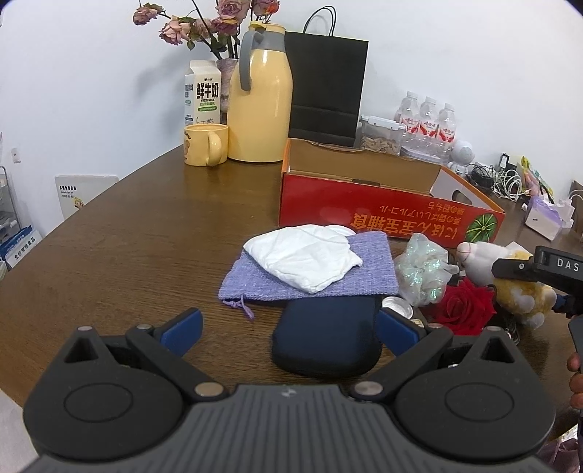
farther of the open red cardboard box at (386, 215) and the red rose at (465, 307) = the open red cardboard box
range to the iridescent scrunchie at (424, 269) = 212 millimeters
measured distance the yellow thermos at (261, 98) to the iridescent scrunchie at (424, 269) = 452 millimeters
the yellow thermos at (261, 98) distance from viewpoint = 488 millimeters
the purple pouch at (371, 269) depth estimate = 204 millimeters
